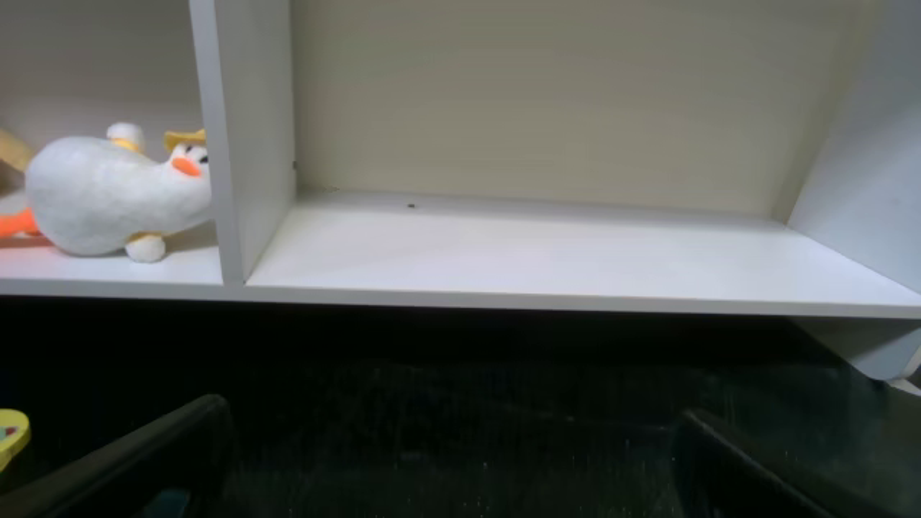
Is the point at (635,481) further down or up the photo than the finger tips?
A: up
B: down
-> B
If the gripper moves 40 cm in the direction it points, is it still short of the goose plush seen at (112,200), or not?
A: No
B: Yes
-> A
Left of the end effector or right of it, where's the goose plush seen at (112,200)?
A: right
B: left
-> B
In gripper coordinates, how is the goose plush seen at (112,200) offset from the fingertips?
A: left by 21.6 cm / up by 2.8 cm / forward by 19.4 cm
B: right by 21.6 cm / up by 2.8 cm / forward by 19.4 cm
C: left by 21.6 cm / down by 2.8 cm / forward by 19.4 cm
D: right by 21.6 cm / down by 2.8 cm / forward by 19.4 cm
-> C
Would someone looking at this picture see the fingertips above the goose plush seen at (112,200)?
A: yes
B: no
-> B
